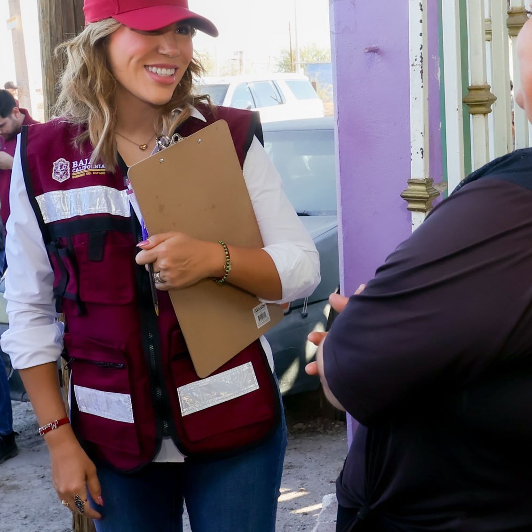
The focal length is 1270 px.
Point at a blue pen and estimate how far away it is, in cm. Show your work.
Pixel: (150, 270)
Opposite edges: (142, 222), (157, 315)
Apparent size = sqrt((157 - 142)^2 + (315 - 222)^2) = 94 px
Physical size: about 12.7 cm
Depth = focal length * physical size / apparent size = 1270 * 12.7 / 94 = 171.6 cm
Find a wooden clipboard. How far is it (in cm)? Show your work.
Pixel: (212, 216)
Opposite edges: (185, 138), (230, 358)
Apparent size = sqrt((230 - 185)^2 + (358 - 138)^2) = 225 px
Physical size: about 30.6 cm
Depth = focal length * physical size / apparent size = 1270 * 30.6 / 225 = 172.7 cm
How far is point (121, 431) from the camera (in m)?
1.690
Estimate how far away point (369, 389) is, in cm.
129.5
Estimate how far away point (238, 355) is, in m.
1.755
